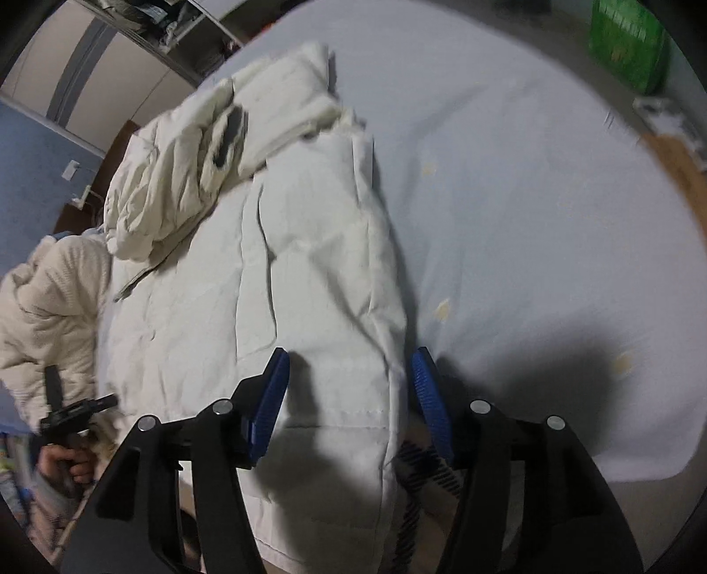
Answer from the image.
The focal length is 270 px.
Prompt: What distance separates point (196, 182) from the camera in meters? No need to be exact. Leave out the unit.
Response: 0.25

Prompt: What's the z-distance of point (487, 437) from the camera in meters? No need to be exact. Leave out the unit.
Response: 0.06

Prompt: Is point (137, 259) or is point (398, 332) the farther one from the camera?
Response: point (137, 259)

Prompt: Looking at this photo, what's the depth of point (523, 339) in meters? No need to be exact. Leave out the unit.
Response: 0.11

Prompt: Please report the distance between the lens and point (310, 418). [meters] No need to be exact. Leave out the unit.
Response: 0.10

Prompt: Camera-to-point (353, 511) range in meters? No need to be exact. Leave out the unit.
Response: 0.08

